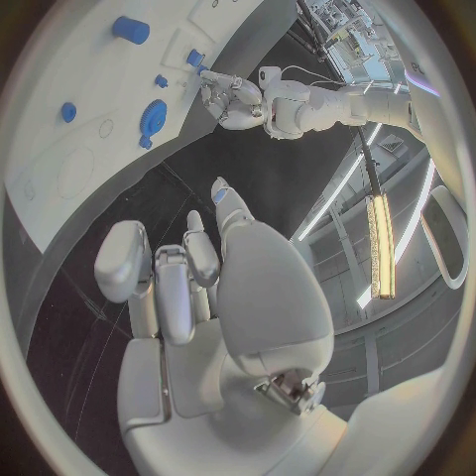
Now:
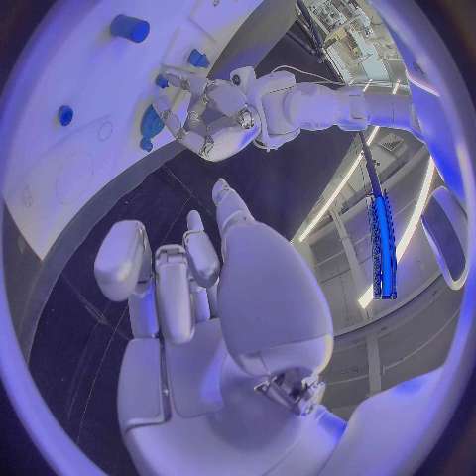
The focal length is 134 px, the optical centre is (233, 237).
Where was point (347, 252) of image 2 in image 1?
[346, 252]
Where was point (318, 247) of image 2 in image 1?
[318, 246]
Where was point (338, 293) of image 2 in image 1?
[337, 292]
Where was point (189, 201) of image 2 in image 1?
[189, 199]
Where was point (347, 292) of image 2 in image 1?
[346, 292]
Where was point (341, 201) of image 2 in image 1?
[341, 201]
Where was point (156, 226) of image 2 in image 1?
[155, 223]
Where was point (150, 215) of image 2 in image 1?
[150, 212]
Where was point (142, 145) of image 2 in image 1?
[141, 143]
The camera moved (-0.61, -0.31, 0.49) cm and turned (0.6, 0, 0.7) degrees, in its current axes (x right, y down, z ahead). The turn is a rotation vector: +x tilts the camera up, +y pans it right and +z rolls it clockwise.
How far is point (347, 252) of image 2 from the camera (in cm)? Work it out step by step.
Same point in image 1: (346, 252)
Lens distortion: too large to triangulate
Estimated depth ≈ 172.7 cm
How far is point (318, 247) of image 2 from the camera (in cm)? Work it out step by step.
Same point in image 1: (318, 246)
Lens distortion: too large to triangulate
Estimated depth ≈ 267.8 cm
